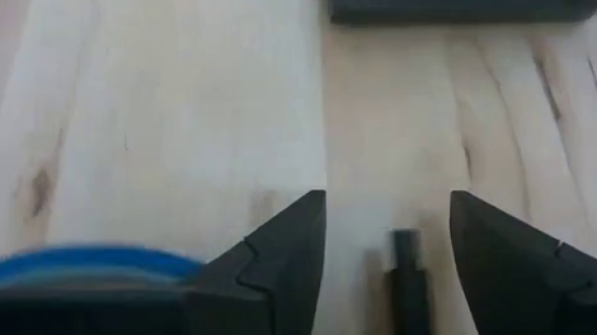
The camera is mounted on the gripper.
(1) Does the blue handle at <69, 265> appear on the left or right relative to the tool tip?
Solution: left
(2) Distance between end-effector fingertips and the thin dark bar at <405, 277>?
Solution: 2.0cm
